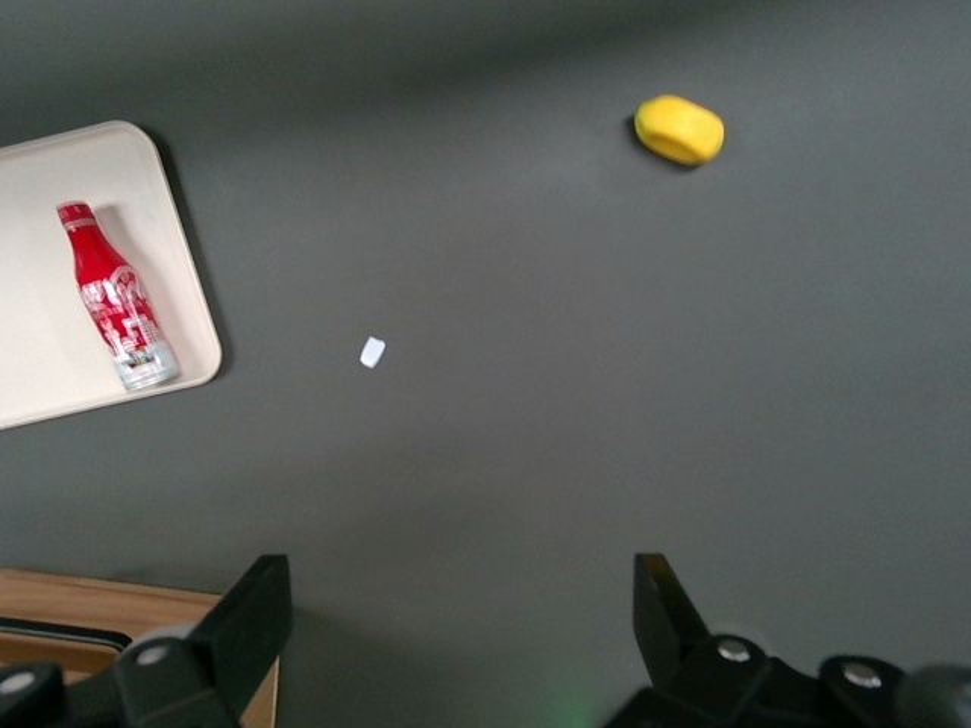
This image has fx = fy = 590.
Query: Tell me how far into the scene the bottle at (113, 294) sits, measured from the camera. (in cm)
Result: 56.8 centimetres
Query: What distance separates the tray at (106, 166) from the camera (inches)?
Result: 23.1 inches
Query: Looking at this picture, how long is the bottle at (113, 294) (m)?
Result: 0.190 metres
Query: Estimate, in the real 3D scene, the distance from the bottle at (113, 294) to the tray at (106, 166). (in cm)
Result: 13.6 centimetres
